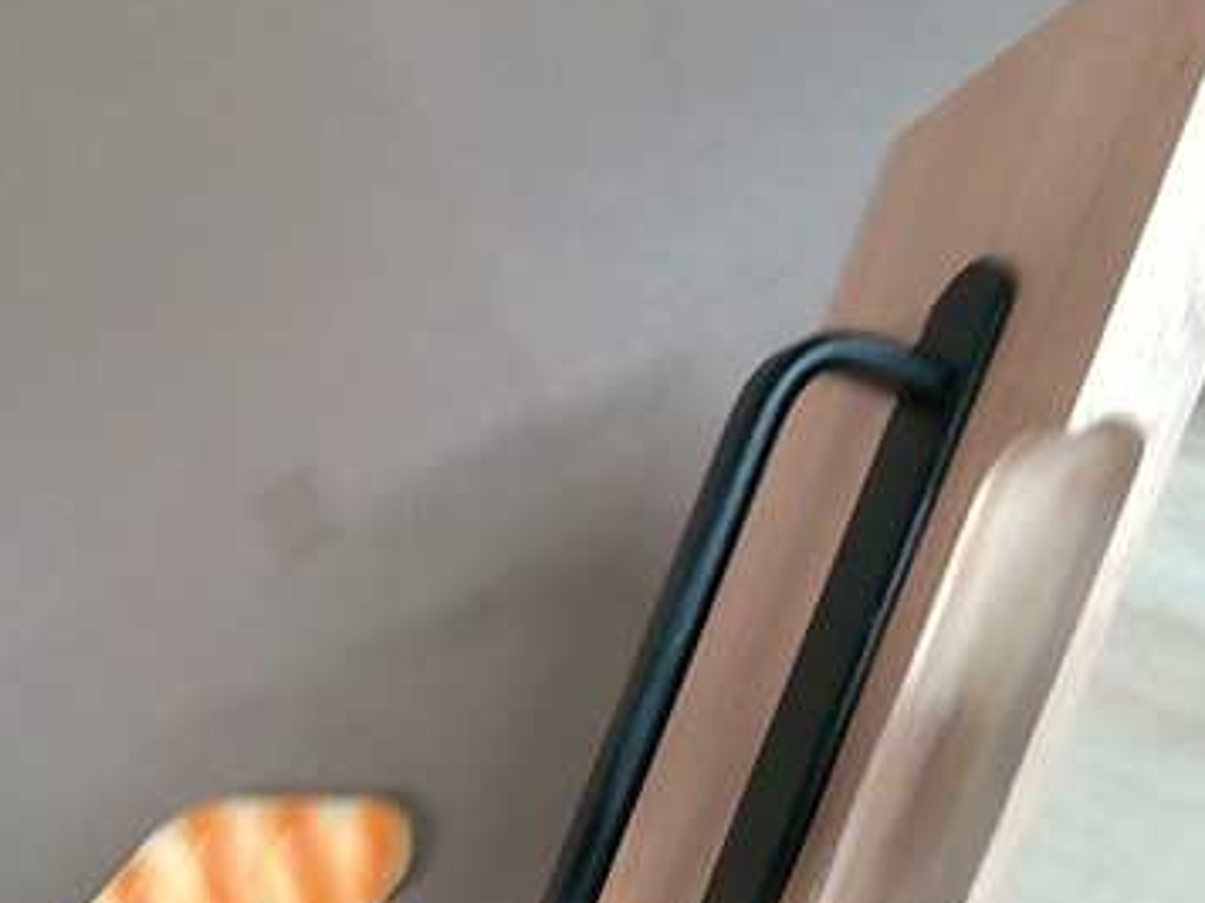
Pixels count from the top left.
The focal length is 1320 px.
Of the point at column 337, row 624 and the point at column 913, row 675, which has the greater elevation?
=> the point at column 913, row 675
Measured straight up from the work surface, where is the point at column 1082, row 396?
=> 31.5 cm
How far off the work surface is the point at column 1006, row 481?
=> 30.5 cm
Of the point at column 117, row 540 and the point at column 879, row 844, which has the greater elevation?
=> the point at column 879, row 844
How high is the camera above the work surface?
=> 47.5 cm
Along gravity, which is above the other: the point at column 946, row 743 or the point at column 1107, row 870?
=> the point at column 946, row 743
